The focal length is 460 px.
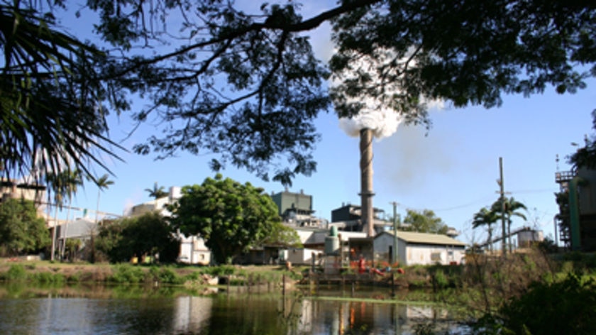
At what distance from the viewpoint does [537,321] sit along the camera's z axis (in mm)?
5758

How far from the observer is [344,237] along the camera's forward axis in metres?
58.9

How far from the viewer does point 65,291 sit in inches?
1067

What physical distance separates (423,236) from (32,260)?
3809 cm

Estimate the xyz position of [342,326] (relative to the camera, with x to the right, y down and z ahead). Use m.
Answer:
(1.58, 5.68, 16.48)

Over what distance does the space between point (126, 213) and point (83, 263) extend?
1049 inches

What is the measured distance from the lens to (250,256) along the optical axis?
57.2m

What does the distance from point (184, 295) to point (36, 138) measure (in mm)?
24618

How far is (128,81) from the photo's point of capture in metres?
7.41

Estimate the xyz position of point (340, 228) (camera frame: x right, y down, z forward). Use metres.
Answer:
(7.00, 10.18, 76.62)

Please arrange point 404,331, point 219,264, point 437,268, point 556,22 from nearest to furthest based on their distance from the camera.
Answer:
1. point 556,22
2. point 404,331
3. point 437,268
4. point 219,264

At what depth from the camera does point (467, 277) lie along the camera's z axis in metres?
15.0

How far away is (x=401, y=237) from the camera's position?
47.1m

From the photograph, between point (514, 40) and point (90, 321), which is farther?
point (90, 321)

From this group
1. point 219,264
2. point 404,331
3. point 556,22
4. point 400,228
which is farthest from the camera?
point 400,228

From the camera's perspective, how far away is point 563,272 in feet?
39.9

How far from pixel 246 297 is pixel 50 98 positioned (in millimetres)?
24345

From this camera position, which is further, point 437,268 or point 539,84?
point 437,268

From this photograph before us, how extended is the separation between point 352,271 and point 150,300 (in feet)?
63.3

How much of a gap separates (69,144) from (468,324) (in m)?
7.79

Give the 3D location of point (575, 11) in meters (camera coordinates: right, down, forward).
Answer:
(4.15, -2.34, 6.91)

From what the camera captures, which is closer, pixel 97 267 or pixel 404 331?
pixel 404 331

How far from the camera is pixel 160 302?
896 inches
